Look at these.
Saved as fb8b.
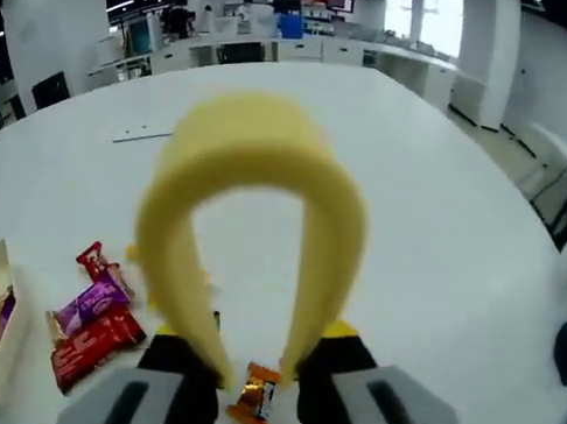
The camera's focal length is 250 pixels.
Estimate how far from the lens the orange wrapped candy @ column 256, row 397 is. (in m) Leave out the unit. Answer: 0.11
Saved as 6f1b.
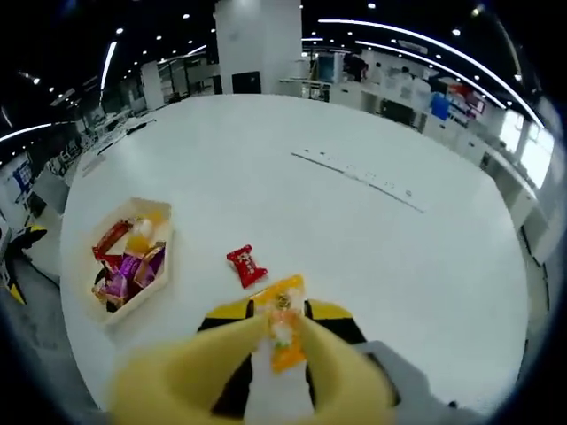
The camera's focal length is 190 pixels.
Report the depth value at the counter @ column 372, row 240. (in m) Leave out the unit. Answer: 0.22
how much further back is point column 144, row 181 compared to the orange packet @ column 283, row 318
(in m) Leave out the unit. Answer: 0.22
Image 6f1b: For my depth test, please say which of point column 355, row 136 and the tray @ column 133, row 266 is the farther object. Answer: point column 355, row 136
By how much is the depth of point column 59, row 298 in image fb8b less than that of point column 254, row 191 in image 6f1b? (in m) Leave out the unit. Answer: 0.15
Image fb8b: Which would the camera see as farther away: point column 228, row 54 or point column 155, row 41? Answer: point column 228, row 54
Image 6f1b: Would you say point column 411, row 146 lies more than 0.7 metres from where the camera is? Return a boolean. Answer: false
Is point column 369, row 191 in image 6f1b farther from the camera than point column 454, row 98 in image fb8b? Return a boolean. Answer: false
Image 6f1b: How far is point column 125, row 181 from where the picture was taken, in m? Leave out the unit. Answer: 0.35
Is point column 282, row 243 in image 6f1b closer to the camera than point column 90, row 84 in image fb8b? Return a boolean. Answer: true
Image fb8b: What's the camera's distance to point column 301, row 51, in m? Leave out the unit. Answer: 1.79
